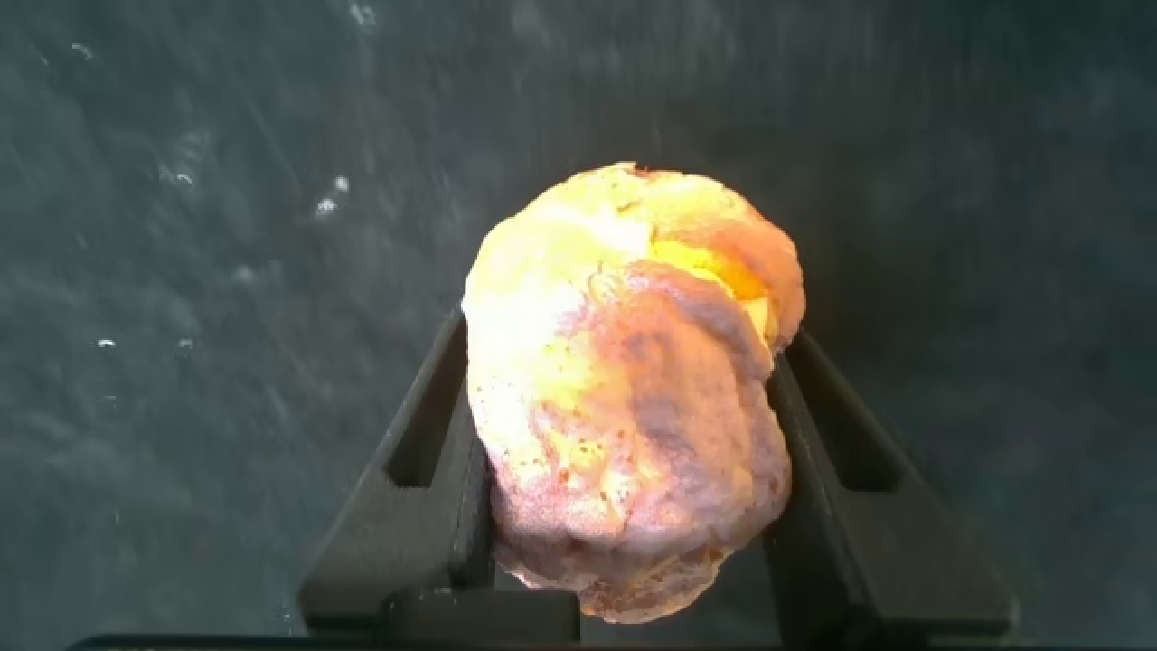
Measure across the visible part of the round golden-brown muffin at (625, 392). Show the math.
Actual span: about 4.2 cm
Edge pixels: (469, 380), (767, 404)
Span in the image = sqrt((767 - 469)^2 + (404 - 380)^2) = 299 px
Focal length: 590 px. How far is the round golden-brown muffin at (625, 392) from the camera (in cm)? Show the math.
Depth = focal length * actual span / span in the image = 590 * 4.2 / 299 = 8.3 cm
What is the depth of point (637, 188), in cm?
9.4
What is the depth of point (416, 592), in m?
0.06
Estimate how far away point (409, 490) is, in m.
0.08
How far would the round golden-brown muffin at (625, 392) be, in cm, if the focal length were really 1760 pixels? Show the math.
Depth = focal length * actual span / span in the image = 1760 * 4.2 / 299 = 24.7 cm
